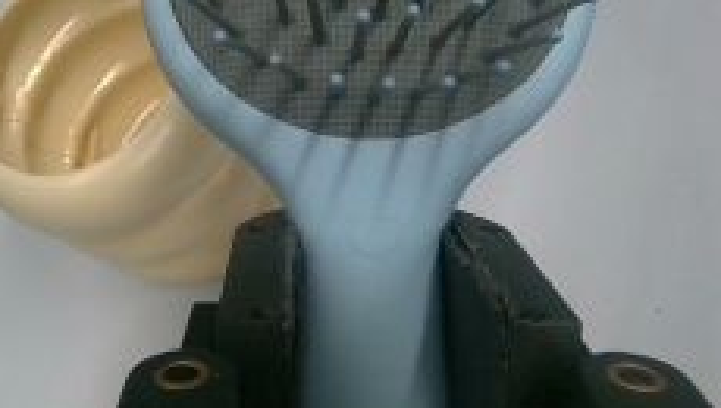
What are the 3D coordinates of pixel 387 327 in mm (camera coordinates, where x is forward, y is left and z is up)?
(87, -3, -16)

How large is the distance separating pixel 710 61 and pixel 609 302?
103 millimetres

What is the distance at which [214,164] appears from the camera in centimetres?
21.2

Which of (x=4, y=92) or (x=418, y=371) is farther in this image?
(x=4, y=92)

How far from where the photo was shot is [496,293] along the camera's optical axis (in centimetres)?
7.9

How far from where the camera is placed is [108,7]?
0.798 ft

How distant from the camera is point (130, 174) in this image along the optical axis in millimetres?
195

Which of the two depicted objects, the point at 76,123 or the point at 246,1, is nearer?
the point at 246,1

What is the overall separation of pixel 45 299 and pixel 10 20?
0.128 meters

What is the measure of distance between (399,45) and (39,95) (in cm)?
20.8

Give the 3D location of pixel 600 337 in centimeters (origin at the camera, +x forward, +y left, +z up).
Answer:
(24.5, -8.4, -4.7)

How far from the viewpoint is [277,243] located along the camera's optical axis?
0.092 meters

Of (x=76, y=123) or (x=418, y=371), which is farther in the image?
(x=76, y=123)

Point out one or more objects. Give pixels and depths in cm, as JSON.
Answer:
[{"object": "hairbrush", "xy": [380, 51], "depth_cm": 8.6}]

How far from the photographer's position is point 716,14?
0.908 feet

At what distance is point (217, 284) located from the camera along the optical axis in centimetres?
27.8

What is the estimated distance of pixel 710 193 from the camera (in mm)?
254

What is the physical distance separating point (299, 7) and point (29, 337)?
25.8 centimetres
